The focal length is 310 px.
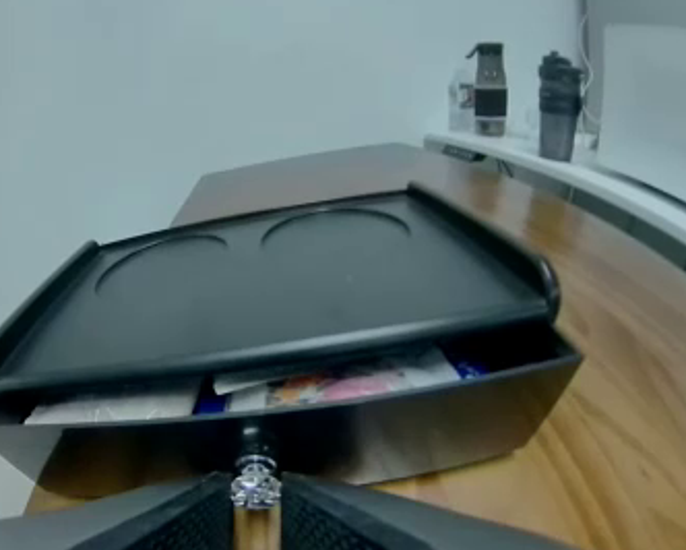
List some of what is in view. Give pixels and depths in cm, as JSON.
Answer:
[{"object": "knob", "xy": [255, 484], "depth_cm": 9.0}]

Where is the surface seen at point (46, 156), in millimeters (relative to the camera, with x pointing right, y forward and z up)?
(-836, 651, 403)

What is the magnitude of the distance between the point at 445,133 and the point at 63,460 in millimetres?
1073

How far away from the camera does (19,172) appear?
63.3 centimetres

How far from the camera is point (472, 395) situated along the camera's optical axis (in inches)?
4.50

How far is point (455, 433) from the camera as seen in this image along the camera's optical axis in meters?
0.122

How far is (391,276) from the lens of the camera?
0.137 m

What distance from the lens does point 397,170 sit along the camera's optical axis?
633 millimetres

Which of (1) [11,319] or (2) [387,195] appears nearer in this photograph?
(1) [11,319]

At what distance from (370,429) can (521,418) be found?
0.062 metres

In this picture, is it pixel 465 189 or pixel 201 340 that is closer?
pixel 201 340

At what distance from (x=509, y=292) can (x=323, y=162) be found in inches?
27.73

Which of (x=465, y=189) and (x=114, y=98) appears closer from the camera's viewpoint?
(x=465, y=189)

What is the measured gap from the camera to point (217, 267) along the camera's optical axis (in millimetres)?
150

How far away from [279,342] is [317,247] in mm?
73

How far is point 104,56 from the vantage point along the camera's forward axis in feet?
1.991

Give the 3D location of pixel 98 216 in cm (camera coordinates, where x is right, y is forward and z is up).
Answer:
(-73.8, 78.1, 21.4)

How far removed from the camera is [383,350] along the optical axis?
10.9 cm
